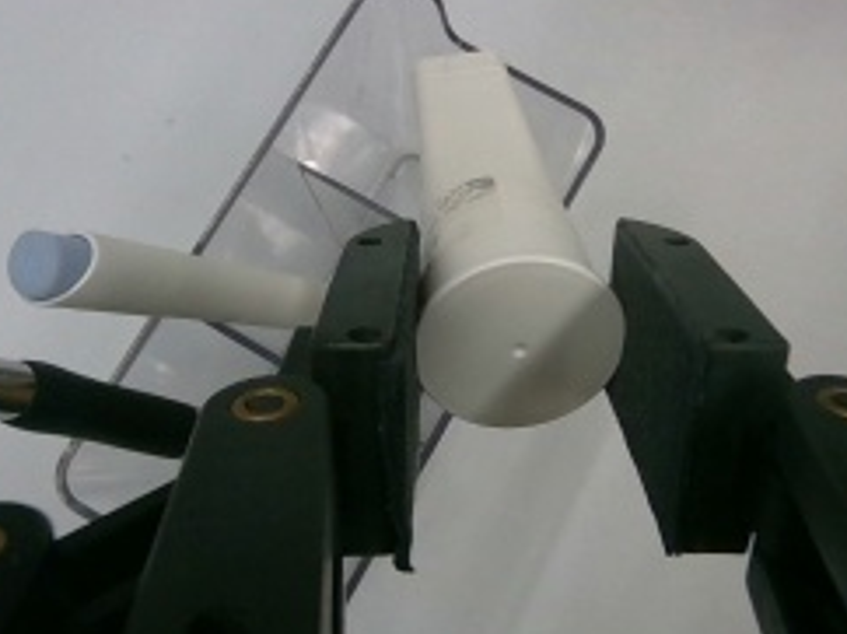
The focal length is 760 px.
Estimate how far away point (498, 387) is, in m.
0.09
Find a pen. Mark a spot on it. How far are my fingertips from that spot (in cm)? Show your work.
Where the fingertips would meet: at (535, 362), depth ≈ 11.2 cm
Pen: at (54, 401), depth ≈ 12.6 cm
Ahead = object depth − fingertip depth = 12.6 − 11.2 = 1.4 cm
Right of the fingertips ≈ -7.9 cm
Down from the fingertips ≈ 0.7 cm
Total distance = √(ahead² + right² + down²) = √(1.4² + (-7.9)² + 0.7²) = 8.1 cm
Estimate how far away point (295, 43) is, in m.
0.27
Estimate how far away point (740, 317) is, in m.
0.07
